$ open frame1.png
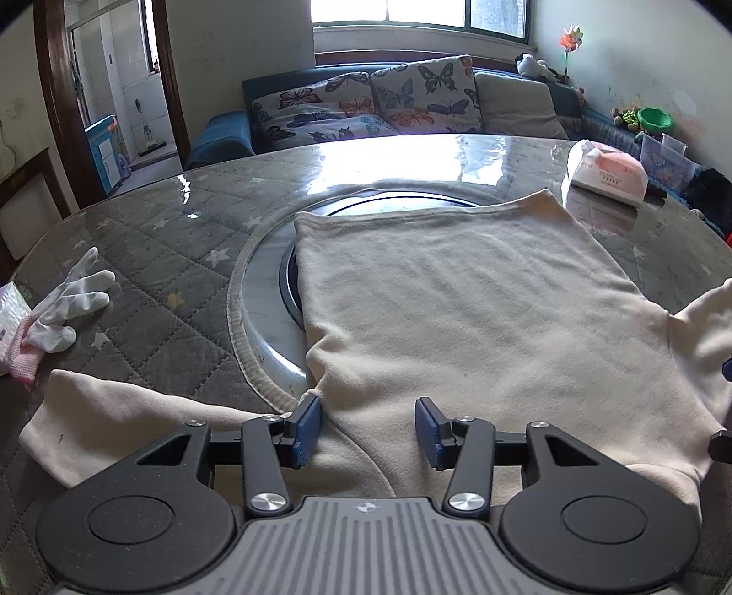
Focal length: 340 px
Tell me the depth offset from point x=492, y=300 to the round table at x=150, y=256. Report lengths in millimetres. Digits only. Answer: 57
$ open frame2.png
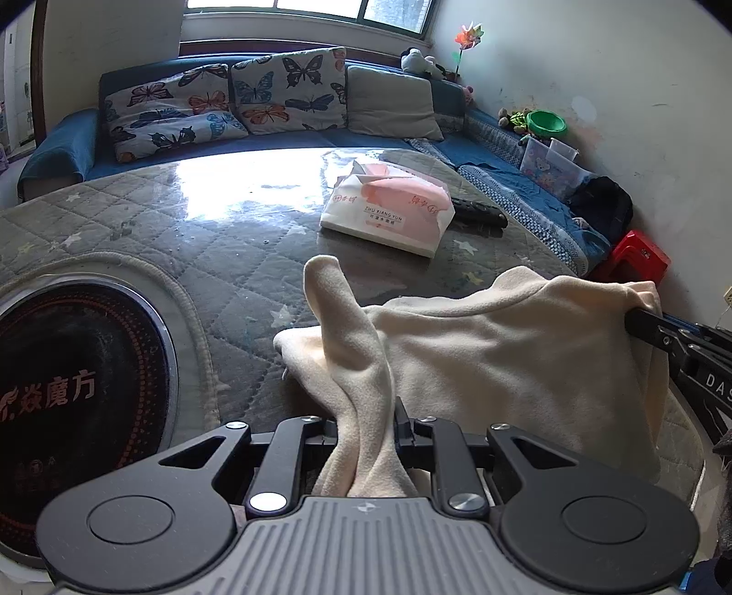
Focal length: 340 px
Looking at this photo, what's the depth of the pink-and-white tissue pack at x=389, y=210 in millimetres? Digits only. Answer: 312
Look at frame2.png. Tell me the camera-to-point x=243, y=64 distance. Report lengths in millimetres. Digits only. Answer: 1197
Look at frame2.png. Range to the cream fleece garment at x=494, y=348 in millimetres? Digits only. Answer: 189
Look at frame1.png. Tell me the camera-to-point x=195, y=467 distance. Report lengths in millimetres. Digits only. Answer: 69
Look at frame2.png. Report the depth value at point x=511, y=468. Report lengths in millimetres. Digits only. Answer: 71
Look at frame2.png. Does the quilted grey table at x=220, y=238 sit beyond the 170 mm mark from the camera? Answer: yes
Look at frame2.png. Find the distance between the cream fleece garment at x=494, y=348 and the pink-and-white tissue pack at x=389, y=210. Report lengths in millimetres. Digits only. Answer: 181
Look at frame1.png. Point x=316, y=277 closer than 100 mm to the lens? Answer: no
